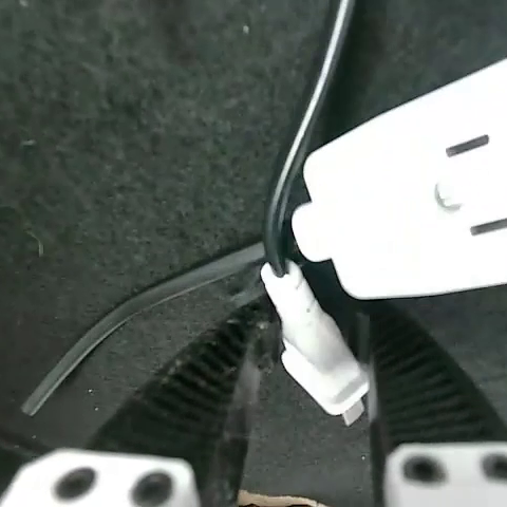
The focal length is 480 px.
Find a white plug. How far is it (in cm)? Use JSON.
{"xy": [318, 355], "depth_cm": 11.5}
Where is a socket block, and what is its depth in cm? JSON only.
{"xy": [479, 211], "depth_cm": 7.2}
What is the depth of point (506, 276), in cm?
7.4
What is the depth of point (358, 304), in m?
0.121
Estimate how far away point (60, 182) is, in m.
0.108
